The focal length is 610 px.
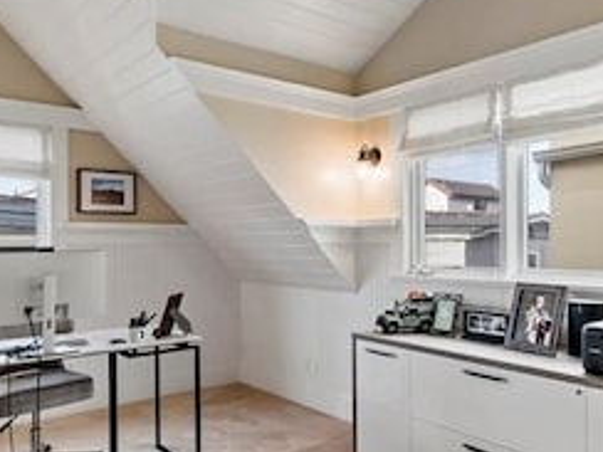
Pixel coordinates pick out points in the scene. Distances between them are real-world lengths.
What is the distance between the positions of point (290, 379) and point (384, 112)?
7.43 feet

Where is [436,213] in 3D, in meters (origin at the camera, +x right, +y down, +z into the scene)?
(0.90, -0.08, 3.94)

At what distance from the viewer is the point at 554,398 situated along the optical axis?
2.45 meters

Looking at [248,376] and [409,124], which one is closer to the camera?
[409,124]

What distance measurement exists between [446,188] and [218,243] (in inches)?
79.7

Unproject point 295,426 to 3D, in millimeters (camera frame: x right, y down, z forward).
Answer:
(-18, 1399, 4253)

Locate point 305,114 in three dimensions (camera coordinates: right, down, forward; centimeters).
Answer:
(5, -72, 402)

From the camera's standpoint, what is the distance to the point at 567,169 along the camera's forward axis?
325cm

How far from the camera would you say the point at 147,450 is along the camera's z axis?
12.6 feet

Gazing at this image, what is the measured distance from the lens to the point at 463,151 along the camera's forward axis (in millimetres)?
3689

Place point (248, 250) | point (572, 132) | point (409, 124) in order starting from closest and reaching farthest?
1. point (572, 132)
2. point (409, 124)
3. point (248, 250)

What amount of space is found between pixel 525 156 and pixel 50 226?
332 centimetres

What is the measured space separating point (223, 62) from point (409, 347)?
1.92 meters

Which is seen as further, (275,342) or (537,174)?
(275,342)

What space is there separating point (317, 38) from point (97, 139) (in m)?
1.98

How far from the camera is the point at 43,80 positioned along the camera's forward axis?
181 inches

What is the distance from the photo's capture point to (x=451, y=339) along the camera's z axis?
3.25 meters

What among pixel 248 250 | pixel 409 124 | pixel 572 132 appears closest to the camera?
pixel 572 132

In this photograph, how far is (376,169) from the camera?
165 inches

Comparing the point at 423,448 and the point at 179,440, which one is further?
the point at 179,440

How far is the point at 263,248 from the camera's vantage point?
4639 millimetres

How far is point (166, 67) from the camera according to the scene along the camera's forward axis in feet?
11.2

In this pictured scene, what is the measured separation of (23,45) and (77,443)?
2.72m
